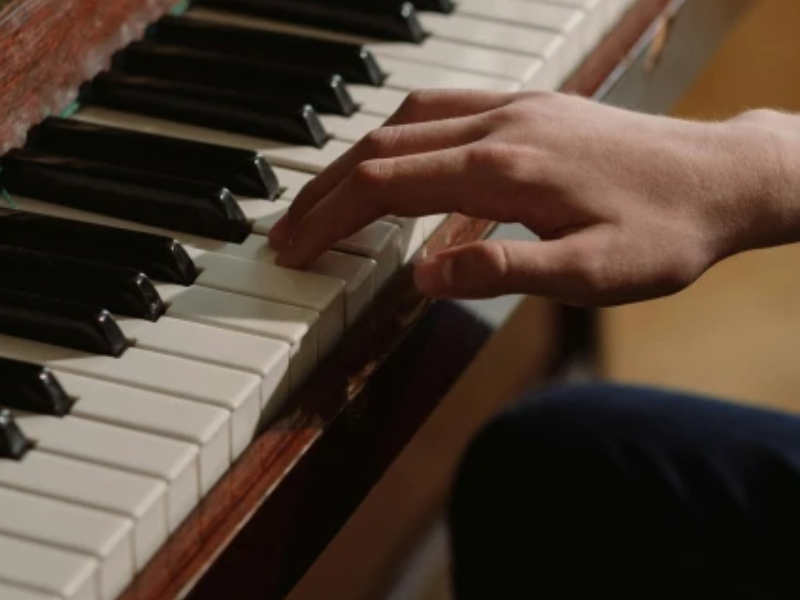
Question: Report the point-to-point distance between the black piano key near (127, 195) and the white piano key near (123, 455). Answer in a sentence.
Answer: The actual distance between the black piano key near (127, 195) and the white piano key near (123, 455) is close to 131mm.

Question: How long is the black piano key near (127, 195), measured along its longest visible side? Answer in a sentence.
Answer: The overall length of the black piano key near (127, 195) works out to 83mm.

